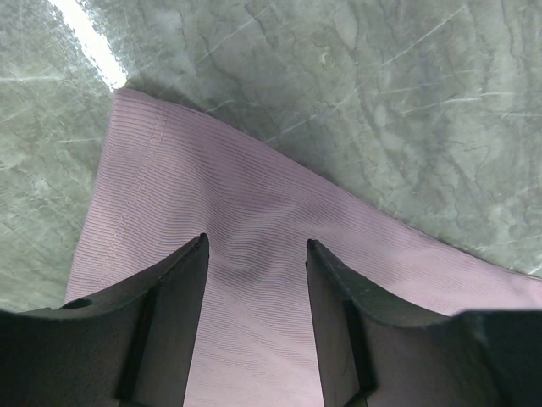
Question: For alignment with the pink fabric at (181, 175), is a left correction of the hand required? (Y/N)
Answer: Y

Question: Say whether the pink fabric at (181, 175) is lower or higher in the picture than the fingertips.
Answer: The pink fabric at (181, 175) is higher in the picture.

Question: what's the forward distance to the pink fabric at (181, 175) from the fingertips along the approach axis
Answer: Looks like 1.9 cm.

